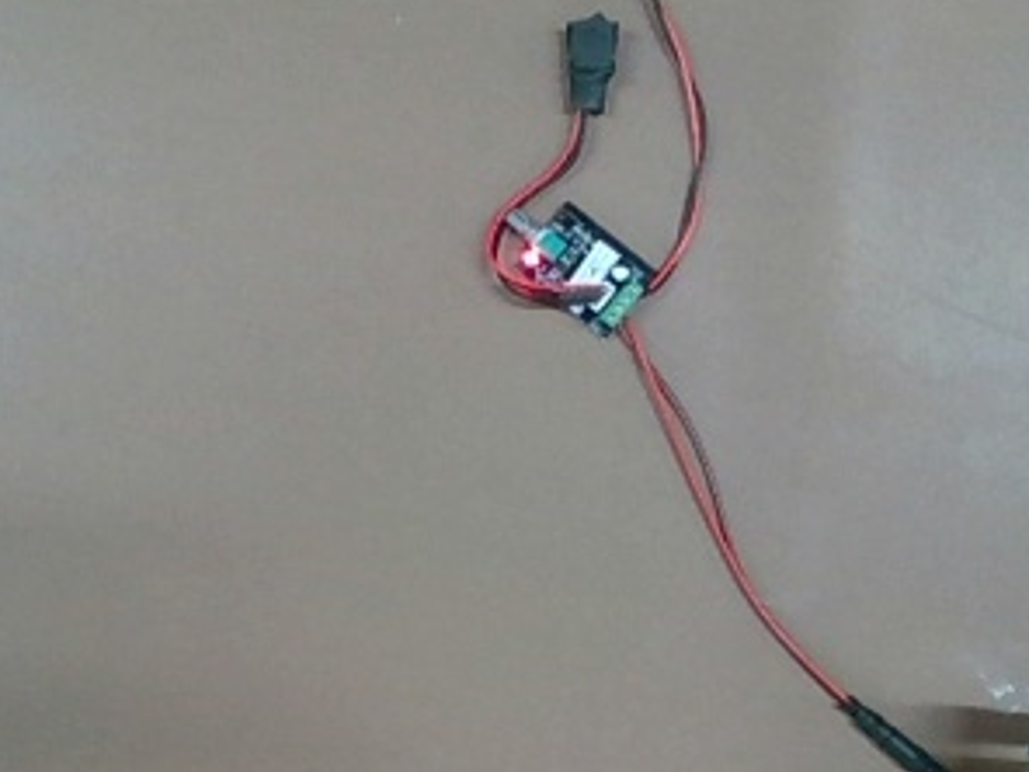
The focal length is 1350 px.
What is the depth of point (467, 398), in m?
0.57
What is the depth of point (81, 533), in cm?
58.4
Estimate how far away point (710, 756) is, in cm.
59.0
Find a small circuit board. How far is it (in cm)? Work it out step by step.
Location: (564, 252)
Edge pixels: (518, 215), (635, 309)
Apparent size = √((635 - 518)² + (309 - 215)²) = 150 px
Real size ≈ 6.2 cm
Depth = focal length × real size / apparent size = 1350 × 6.2 / 150 = 55.8 cm
